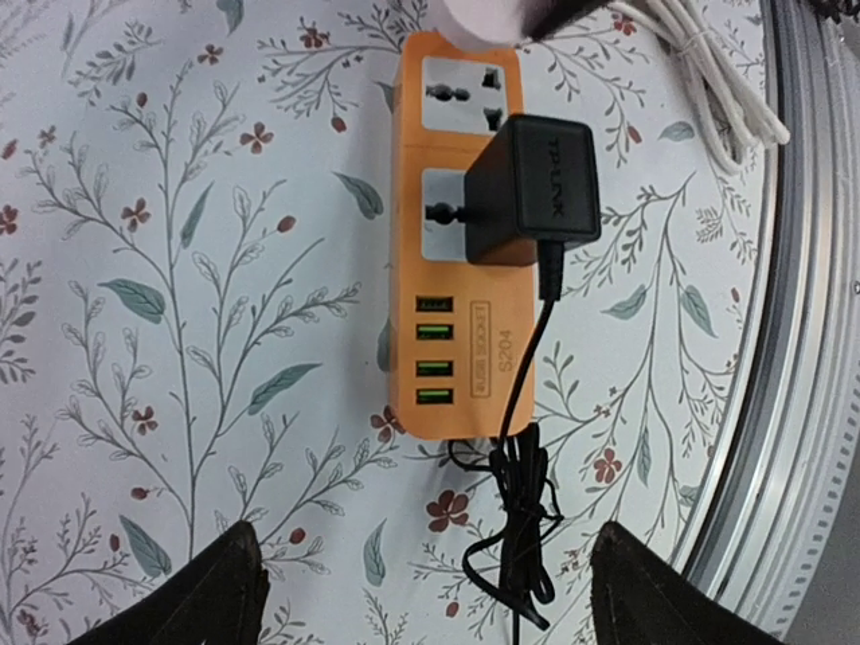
In image coordinates, the gripper lies on the following side of the black adapter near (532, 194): left.
The answer for where the pink round socket is vertically in the image relative to the black adapter is up.
On the horizontal axis of the image, the gripper is positioned relative to the pink round socket on the left.
